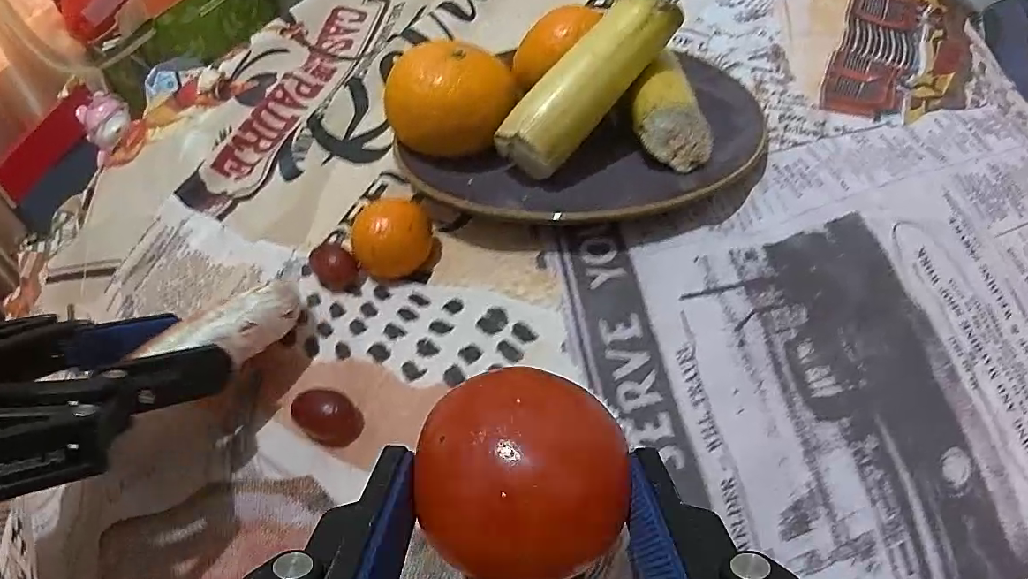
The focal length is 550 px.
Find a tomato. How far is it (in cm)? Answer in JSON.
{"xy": [519, 460], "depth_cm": 10.3}
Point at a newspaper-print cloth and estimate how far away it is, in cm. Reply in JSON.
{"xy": [896, 353], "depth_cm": 16.9}
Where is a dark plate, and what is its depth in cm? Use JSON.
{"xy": [608, 181], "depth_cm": 24.5}
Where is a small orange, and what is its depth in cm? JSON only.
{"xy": [450, 93], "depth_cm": 23.8}
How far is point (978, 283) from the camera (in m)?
0.172
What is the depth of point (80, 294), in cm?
34.0
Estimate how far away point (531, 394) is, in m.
0.112
